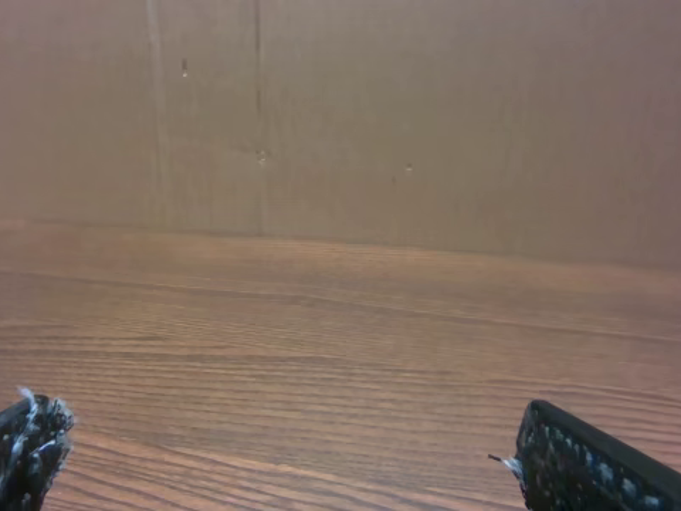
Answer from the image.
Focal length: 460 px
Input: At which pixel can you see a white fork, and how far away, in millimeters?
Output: I can't see the white fork here.
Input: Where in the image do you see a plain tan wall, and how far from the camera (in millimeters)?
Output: x=414, y=114, 572 mm
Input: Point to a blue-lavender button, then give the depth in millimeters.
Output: I can't spot any blue-lavender button.
